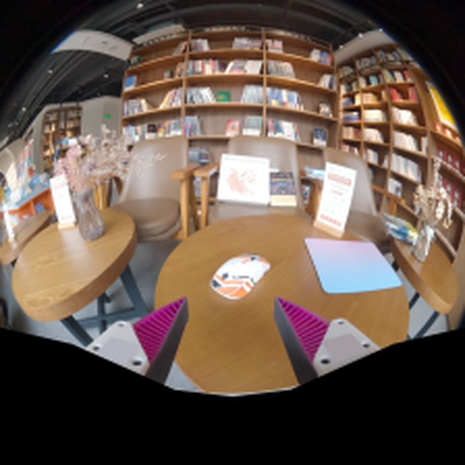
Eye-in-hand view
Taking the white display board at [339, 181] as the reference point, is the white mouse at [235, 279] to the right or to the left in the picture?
left
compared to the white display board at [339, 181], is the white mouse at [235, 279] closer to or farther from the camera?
closer
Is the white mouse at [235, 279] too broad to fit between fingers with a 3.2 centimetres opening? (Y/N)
Y
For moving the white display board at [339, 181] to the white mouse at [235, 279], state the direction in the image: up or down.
down
